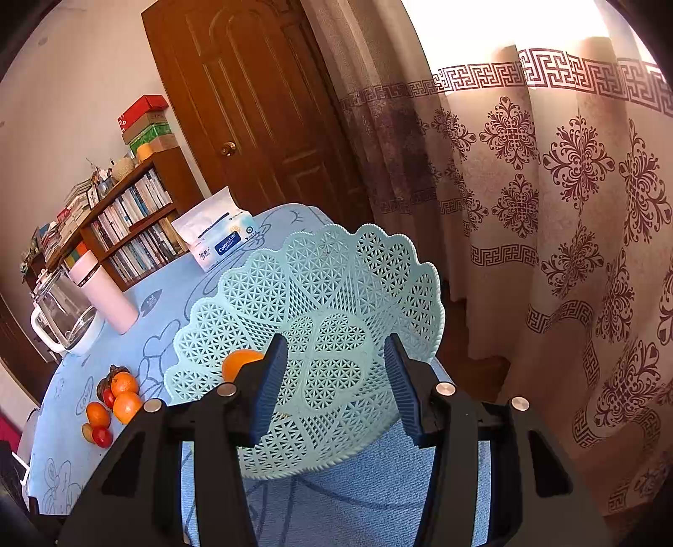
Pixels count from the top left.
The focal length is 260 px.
[request] Would you say the surface at column 401, row 463 is behind the surface at column 292, row 415, depth-wise, from the camera's view?
[reply] No.
[request] Would you say the surface at column 287, row 198 is behind the surface at column 307, row 241, depth-wise, from the camera's view?
[reply] Yes.
[request] Would you say the surface at column 520, row 114 is behind the surface at column 225, row 326, depth-wise, from the camera's view?
[reply] Yes.
[request] i need the depth for the surface at column 321, row 315
[reply] About 23.4 cm.
[request] Distance, the surface at column 292, row 415 to the surface at column 321, row 315?
[reply] About 9.6 cm.
